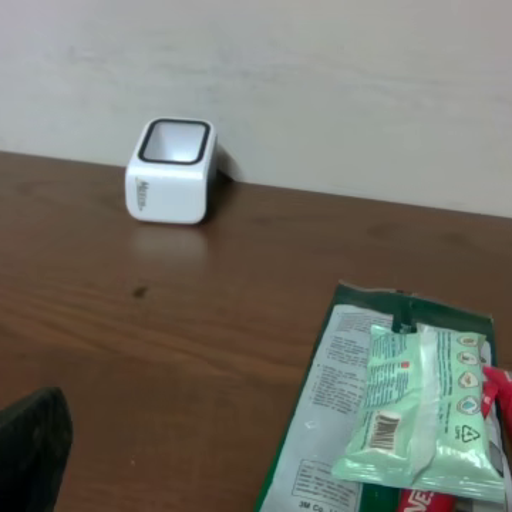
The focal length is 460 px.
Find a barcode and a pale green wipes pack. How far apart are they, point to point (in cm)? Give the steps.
Barcode: pixel (381, 441), depth ≈ 25.4 cm
Pale green wipes pack: pixel (417, 448), depth ≈ 24.5 cm
Difference across the image ≈ 1.7 cm
Depth difference = 25.4 − 24.5 = 0.9 cm
Straight-line distance = √(difference across the image² + depth difference²) = √(1.7² + 0.9²) = 1.9 cm
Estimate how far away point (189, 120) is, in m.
0.556
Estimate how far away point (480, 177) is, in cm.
57.9
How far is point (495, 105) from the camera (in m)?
0.534
